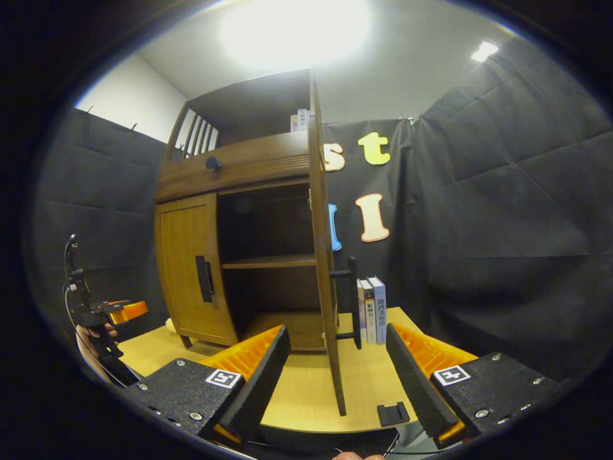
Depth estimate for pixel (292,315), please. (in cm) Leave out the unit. 73
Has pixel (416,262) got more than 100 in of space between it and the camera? No.
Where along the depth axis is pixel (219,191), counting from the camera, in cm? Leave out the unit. 53
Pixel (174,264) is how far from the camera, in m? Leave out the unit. 0.54
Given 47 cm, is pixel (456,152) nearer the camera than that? No.
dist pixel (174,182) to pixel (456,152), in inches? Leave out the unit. 45
